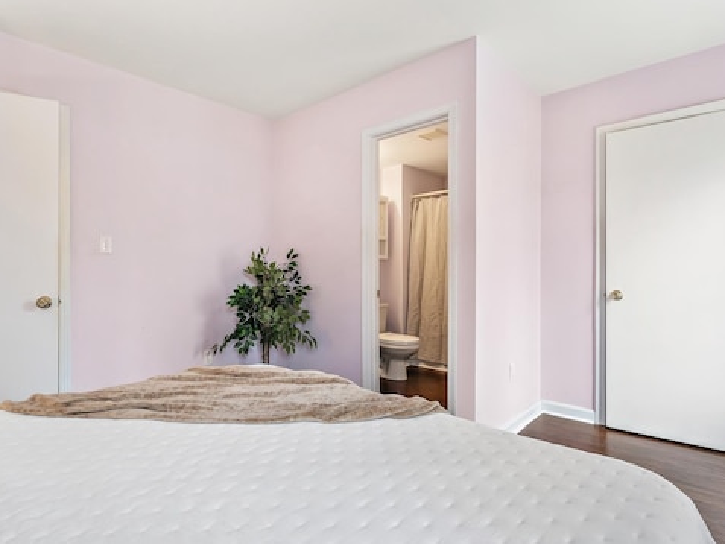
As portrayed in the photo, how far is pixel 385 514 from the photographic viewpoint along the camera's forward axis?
862 millimetres

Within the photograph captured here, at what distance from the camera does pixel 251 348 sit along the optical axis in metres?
3.41

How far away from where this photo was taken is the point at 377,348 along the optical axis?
10.1ft

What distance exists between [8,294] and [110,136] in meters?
1.18

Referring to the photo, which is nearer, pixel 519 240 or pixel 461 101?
pixel 461 101

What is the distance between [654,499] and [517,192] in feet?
7.47

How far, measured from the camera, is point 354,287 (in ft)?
10.3

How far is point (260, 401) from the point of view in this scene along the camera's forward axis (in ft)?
4.93

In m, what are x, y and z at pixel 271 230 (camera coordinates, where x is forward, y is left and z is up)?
(3.71, 0.84, 0.38)

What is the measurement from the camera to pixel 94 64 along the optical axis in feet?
8.49

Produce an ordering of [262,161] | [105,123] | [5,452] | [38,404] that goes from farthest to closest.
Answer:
[262,161], [105,123], [38,404], [5,452]

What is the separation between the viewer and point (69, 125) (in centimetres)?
246

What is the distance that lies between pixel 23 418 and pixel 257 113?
115 inches

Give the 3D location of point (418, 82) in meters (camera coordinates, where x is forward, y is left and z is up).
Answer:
(2.71, -0.35, 1.22)

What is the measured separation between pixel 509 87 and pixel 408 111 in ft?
2.32

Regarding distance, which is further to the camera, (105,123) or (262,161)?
(262,161)

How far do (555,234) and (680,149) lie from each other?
0.88m

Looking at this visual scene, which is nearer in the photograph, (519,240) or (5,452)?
(5,452)

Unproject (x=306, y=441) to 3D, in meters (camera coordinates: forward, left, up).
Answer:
(1.20, 0.17, -0.50)

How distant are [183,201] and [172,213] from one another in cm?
13

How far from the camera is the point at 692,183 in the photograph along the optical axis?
273 cm

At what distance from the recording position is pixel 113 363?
2.66m

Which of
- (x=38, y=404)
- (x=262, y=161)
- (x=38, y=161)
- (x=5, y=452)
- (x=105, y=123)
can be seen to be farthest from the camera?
(x=262, y=161)
